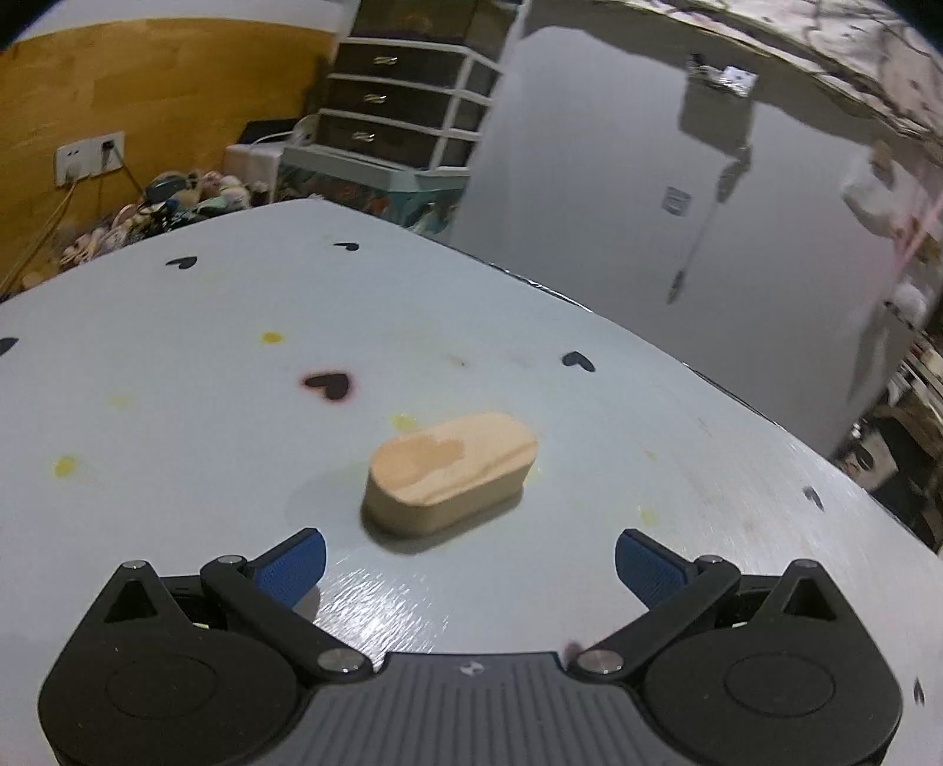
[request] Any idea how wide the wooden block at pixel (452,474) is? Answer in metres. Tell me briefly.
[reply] The real width of the wooden block at pixel (452,474) is roughly 0.047 m.
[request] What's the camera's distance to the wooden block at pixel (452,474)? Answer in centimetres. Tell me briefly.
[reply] The estimated depth of the wooden block at pixel (452,474) from the camera is 19.2 cm.
